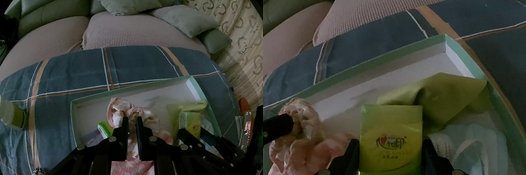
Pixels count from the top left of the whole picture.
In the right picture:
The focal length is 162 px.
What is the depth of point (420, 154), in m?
0.105
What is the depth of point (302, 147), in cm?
12.6
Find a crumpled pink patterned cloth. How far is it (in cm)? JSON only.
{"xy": [302, 115], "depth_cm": 14.1}
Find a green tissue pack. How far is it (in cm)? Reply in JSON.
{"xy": [391, 147], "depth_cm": 10.8}
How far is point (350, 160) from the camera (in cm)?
9.2
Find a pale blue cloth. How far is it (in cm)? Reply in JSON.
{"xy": [472, 141], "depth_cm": 10.7}
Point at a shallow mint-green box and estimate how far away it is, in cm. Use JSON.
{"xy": [394, 52], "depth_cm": 19.2}
